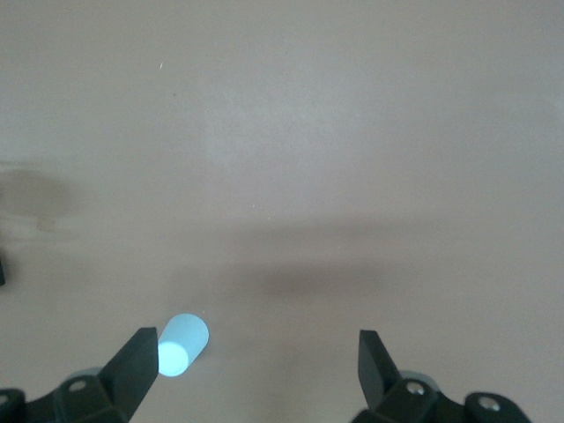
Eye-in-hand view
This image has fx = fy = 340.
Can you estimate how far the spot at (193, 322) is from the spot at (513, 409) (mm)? About 541mm apart.
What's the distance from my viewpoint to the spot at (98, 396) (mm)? Somewhere near 105mm.
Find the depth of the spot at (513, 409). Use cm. Somewhere near 9.4cm.
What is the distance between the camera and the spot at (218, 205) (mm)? Somewhere near 558mm.
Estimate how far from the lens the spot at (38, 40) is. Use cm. Roughly 52.8cm.
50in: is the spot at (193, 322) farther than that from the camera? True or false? False
